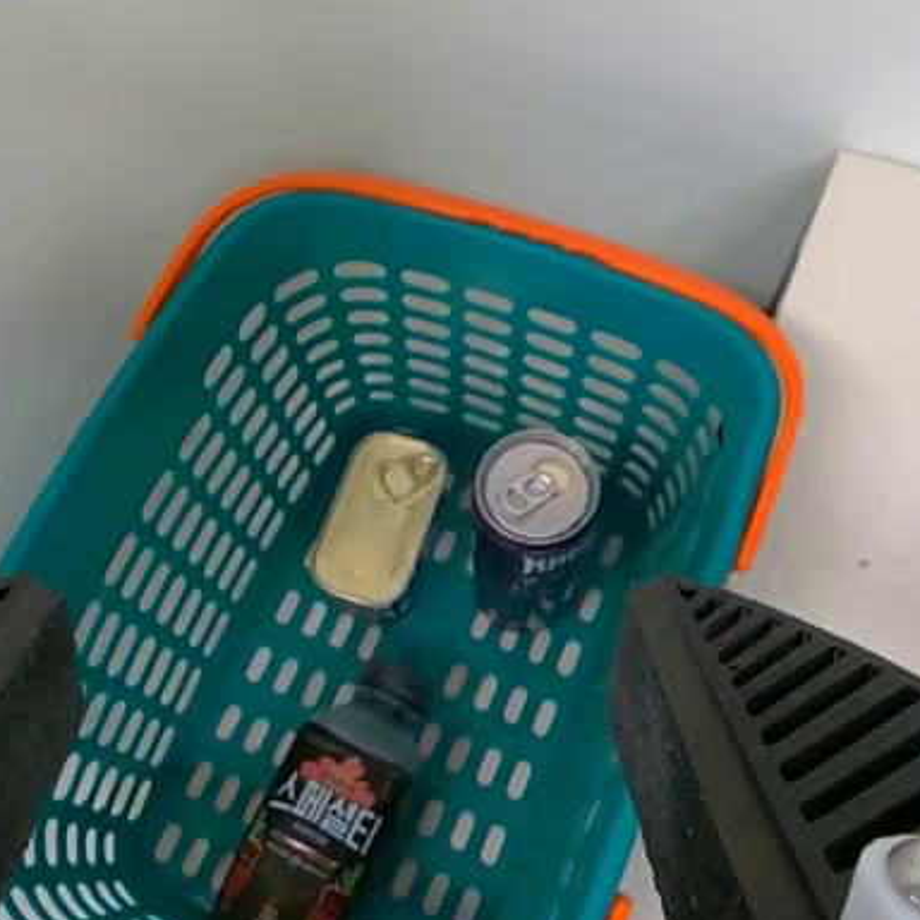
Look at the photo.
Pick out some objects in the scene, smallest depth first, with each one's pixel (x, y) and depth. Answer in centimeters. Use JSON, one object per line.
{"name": "dark blue can", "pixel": [535, 492], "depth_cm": 41.4}
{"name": "gold rectangular tin can", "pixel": [365, 554], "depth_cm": 51.6}

